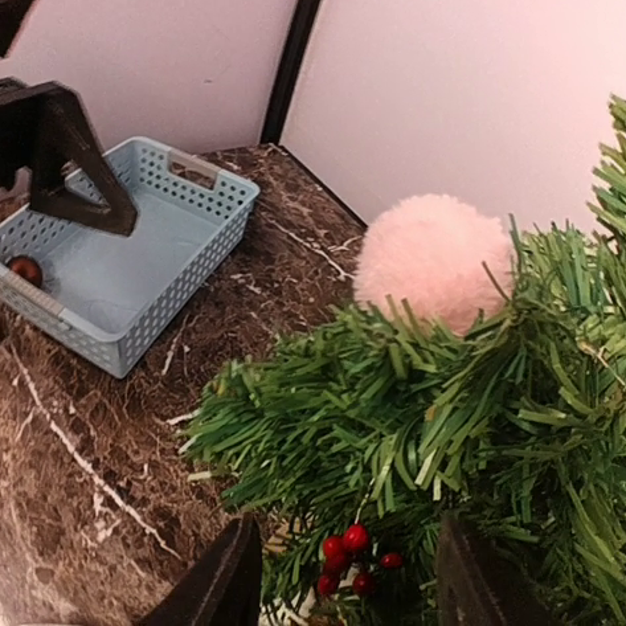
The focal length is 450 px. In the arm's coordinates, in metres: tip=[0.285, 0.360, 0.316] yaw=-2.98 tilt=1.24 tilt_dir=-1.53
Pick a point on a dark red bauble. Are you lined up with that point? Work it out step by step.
Dark red bauble: at (355, 540)
Spot straight below the gripper: (290, 579)
Error right in the image ≈ 0.012 m
Error up in the image ≈ 0.008 m
Image right, in the arm's axes = (cos(yaw), sin(yaw)) = (cos(-2.98), sin(-2.98)) = (-0.987, -0.161)
Image up, in the arm's axes = (-sin(yaw), cos(yaw)) = (0.161, -0.987)
Move = error right × image right + error up × image up = 0.012 × (-0.987, -0.161) + 0.008 × (0.161, -0.987) = (-0.011, -0.010) m
Target = tip + move = (0.285, 0.360) + (-0.011, -0.010) = (0.274, 0.350) m
Distance to move = √((-0.011)² + (-0.010)²) = 0.015 m
Lined up (within 0.02 m)? 0.015 < 0.02, so yes
